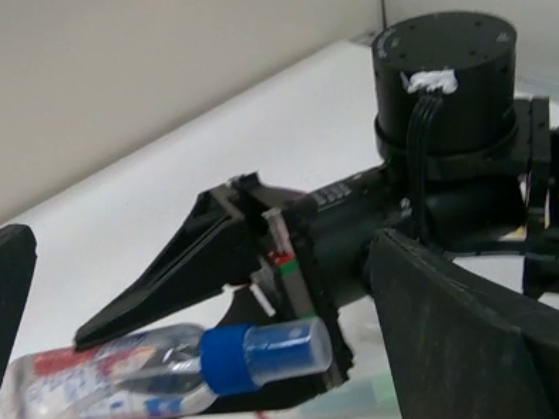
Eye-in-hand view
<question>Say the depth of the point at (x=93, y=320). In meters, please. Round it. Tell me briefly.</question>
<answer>The point at (x=93, y=320) is at a depth of 0.21 meters.</answer>
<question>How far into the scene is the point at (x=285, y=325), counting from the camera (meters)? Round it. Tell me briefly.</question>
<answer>The point at (x=285, y=325) has a depth from the camera of 0.19 meters.</answer>
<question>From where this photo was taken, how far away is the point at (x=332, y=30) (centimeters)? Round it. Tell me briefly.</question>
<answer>The distance from the camera to the point at (x=332, y=30) is 87 centimeters.</answer>
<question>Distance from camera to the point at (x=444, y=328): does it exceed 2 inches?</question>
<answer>Yep.</answer>
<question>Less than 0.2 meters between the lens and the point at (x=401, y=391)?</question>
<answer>Yep.</answer>
